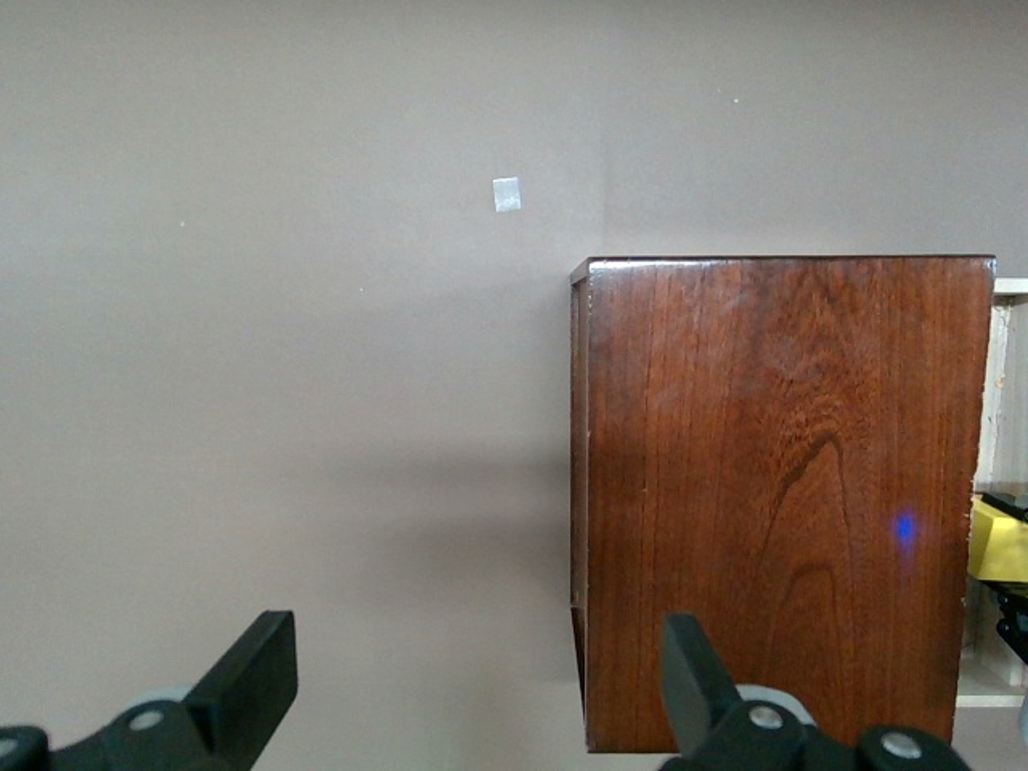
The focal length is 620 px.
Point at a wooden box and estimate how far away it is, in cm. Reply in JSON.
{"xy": [776, 410], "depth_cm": 40.0}
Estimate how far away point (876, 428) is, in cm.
40.1
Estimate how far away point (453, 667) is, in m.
0.653
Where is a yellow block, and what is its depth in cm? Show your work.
Position in the image: (998, 534)
Edge pixels: (998, 509), (998, 580)
Apparent size = 580 − 509 = 71 px
Actual size ≈ 5.0 cm
Depth = focal length × actual size / apparent size = 620 × 5.0 / 71 = 43.7 cm
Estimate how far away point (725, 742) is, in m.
0.098
